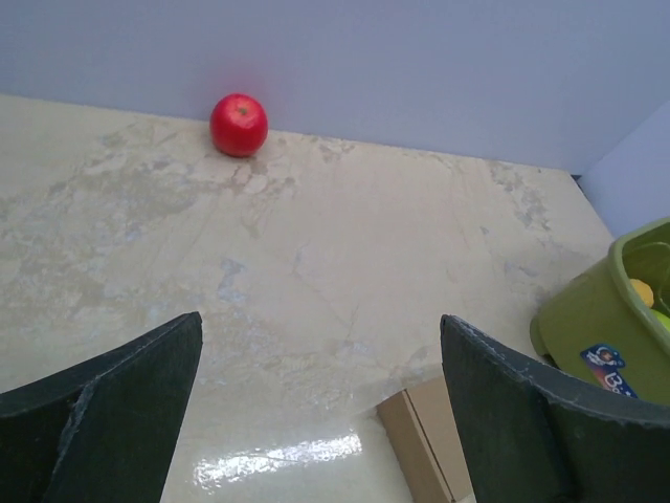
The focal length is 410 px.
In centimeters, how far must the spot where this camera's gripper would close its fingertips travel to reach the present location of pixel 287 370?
29.1

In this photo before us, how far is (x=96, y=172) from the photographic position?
18.47 inches

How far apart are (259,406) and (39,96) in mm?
462

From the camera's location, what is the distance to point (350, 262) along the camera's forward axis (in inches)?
20.79

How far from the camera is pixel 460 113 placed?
0.69 metres

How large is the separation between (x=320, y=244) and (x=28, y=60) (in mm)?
398

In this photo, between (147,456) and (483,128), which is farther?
(483,128)

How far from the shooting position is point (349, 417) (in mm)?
414

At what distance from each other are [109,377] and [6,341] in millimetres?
353

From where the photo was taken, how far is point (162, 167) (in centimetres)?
50.7

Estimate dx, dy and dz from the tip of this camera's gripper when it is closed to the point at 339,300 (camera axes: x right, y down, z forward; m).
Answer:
(0.006, 0.030, 0.342)

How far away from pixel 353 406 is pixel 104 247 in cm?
30.7

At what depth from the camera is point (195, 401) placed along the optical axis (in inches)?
14.64

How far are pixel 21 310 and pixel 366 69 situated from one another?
0.50 metres

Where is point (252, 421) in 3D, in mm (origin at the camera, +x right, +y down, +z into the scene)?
(-83, 156, 380)

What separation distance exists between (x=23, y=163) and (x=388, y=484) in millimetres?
512

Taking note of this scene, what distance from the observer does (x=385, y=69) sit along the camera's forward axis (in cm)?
58.2

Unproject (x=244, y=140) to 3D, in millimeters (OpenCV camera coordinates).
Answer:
(-126, -147, 527)

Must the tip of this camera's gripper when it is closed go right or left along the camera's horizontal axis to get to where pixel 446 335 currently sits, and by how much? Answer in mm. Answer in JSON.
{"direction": "right", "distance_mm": 43}

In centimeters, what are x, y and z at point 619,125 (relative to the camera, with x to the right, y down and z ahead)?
(55.2, -25.8, 80.3)

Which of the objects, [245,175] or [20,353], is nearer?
[20,353]

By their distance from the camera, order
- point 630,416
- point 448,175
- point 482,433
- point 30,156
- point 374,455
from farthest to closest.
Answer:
1. point 448,175
2. point 30,156
3. point 374,455
4. point 482,433
5. point 630,416

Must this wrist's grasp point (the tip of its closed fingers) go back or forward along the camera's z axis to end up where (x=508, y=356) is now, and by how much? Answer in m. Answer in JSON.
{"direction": "back", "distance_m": 0.046}

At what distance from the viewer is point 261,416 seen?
1.263 feet

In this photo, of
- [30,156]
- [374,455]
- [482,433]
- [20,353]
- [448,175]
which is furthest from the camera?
[448,175]

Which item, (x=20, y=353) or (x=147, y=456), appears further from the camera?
(x=20, y=353)

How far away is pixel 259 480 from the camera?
13.96 inches
